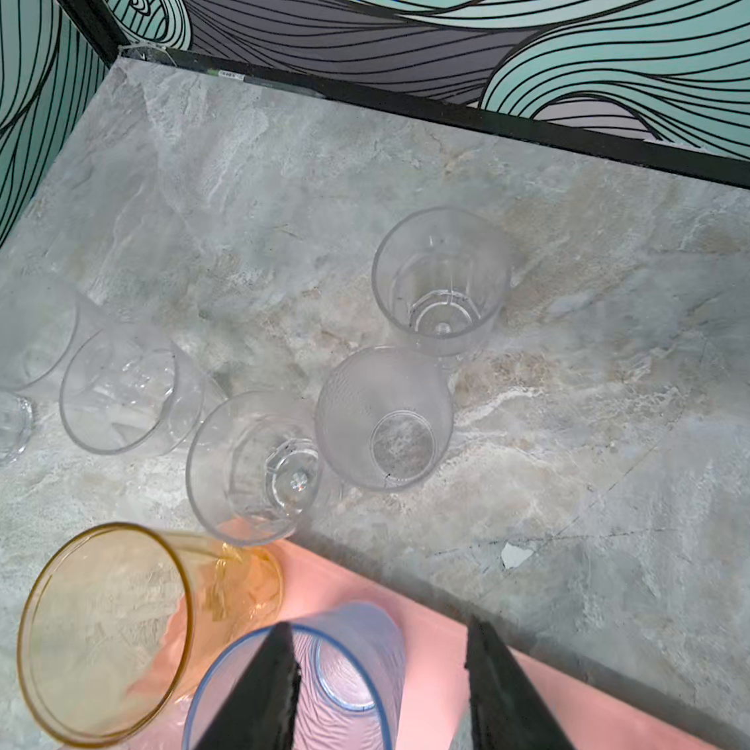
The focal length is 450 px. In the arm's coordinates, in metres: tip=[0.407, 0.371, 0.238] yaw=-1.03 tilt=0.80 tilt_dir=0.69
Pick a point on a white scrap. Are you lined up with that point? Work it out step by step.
White scrap: at (512, 555)
Where the gripper would land if it went straight down: (422, 583)
Gap right in the image: about 0.062 m
Gap up in the image: about 0.018 m
Image right, in the arm's axes = (cos(yaw), sin(yaw)) = (cos(-1.03), sin(-1.03)) = (0.515, -0.857)
Image up, in the arm's axes = (-sin(yaw), cos(yaw)) = (0.857, 0.515)
Move = gap right * image right + gap up * image up = 0.062 * (0.515, -0.857) + 0.018 * (0.857, 0.515) = (0.047, -0.044) m
Goal = tip + move = (0.407, 0.371) + (0.047, -0.044) = (0.454, 0.327) m
Length of the move = sqrt(0.047^2 + (-0.044)^2) = 0.064 m
Lined up (within 0.02 m)? 0.064 >= 0.02, so no
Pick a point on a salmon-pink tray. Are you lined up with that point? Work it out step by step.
Salmon-pink tray: at (631, 749)
Where the gripper would land if it went straight down: (422, 583)
Gap right in the image: about 0.122 m
Gap up in the image: about -0.085 m
Image right, in the arm's axes = (cos(yaw), sin(yaw)) = (cos(-1.03), sin(-1.03)) = (0.515, -0.857)
Image up, in the arm's axes = (-sin(yaw), cos(yaw)) = (0.857, 0.515)
Move = gap right * image right + gap up * image up = 0.122 * (0.515, -0.857) + (-0.085) * (0.857, 0.515) = (-0.010, -0.148) m
Goal = tip + move = (0.407, 0.371) + (-0.010, -0.148) = (0.397, 0.223) m
Length of the move = sqrt((-0.010)^2 + (-0.148)^2) = 0.148 m
Lined up (within 0.02 m)? 0.148 >= 0.02, so no
